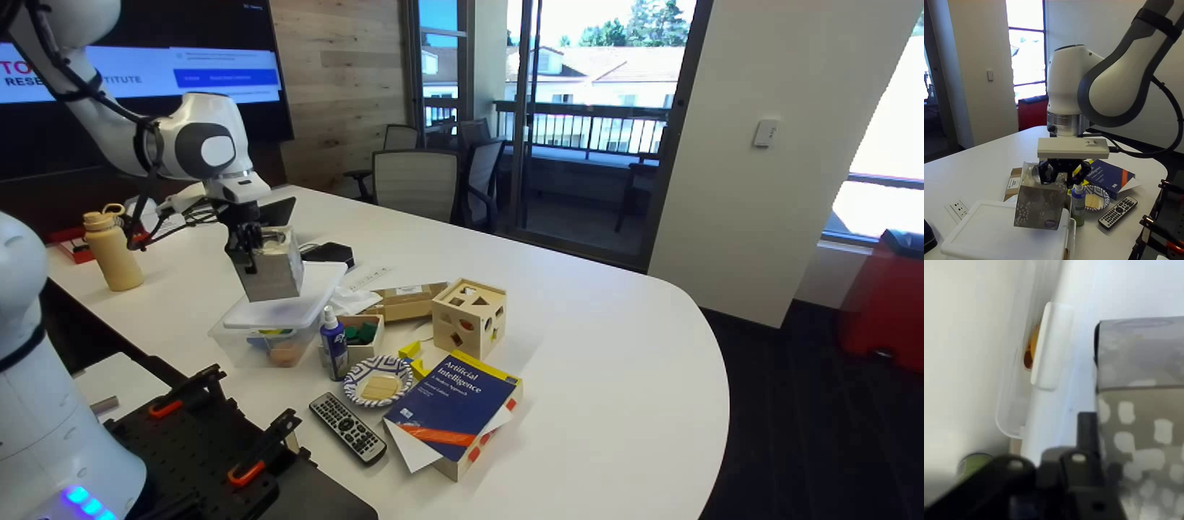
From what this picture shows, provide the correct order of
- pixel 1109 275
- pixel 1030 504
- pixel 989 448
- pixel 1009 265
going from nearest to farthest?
pixel 1030 504 < pixel 1109 275 < pixel 1009 265 < pixel 989 448

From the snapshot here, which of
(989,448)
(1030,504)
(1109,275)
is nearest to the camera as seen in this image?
(1030,504)

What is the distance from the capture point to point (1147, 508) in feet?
0.432

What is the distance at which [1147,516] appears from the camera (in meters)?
0.132

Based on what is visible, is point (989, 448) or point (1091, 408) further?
point (989, 448)

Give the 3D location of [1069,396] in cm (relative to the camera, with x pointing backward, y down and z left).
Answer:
(-31.1, 0.5, -1.0)

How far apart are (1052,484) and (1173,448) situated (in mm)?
36

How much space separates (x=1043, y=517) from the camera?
0.402 ft

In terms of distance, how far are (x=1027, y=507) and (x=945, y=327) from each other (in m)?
0.327

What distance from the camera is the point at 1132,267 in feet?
0.958

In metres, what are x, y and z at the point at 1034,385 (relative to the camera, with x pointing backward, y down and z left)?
(-0.313, -0.003, 0.015)

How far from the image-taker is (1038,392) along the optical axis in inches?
12.25

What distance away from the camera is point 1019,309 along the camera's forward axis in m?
0.419

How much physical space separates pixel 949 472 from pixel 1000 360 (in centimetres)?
13.5

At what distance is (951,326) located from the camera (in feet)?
1.366

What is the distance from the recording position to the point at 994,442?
45.3 cm

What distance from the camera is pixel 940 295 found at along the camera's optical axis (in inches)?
16.02

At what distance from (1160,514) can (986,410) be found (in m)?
0.348

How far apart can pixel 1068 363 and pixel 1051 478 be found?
0.607ft

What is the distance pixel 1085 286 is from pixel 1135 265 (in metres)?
0.036

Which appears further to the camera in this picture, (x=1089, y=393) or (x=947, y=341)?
(x=947, y=341)

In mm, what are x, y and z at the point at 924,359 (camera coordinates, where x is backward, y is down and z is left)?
(-422, -30, 130)

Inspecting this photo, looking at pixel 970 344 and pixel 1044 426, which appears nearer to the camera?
pixel 1044 426
